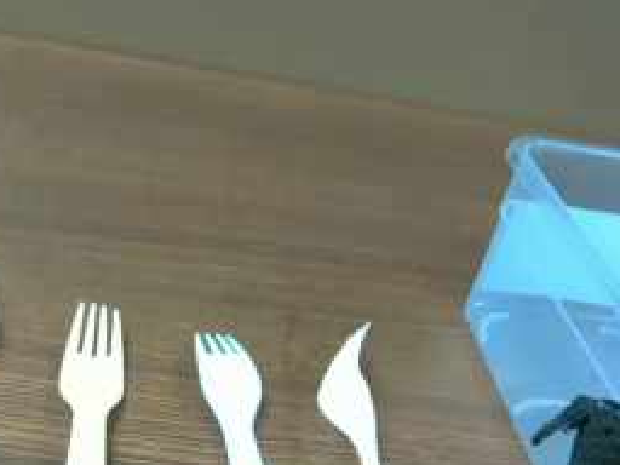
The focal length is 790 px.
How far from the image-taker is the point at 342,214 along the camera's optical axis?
486 mm

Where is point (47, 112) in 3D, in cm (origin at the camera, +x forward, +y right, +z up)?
(48.9, -17.1, 7.7)

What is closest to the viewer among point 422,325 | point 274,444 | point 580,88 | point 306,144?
point 274,444

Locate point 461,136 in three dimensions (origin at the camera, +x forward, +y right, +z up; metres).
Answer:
(0.631, 0.115, 0.076)

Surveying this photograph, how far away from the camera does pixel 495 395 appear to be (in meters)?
0.391

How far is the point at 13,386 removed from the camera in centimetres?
30.9

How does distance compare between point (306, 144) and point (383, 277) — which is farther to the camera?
point (306, 144)

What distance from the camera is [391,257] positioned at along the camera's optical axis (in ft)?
1.521

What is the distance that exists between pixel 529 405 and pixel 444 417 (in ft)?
0.122

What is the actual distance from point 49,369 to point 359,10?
38.7 cm

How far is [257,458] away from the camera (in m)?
0.315

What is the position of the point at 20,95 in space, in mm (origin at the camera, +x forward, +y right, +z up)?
(497, -192, 90)

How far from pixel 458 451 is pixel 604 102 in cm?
41.7

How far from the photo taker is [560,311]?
0.343 metres

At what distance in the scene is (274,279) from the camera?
0.415 m

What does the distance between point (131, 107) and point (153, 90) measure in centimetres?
3.5

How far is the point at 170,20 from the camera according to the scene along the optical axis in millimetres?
586

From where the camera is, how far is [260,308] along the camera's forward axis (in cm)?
39.3

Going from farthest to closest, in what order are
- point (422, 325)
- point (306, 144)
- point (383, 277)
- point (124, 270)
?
point (306, 144) > point (383, 277) > point (422, 325) > point (124, 270)

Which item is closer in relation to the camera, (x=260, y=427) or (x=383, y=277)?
(x=260, y=427)

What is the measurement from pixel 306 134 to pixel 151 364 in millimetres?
264

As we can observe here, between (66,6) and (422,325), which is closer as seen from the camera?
(422,325)

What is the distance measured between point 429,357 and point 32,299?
0.630 feet
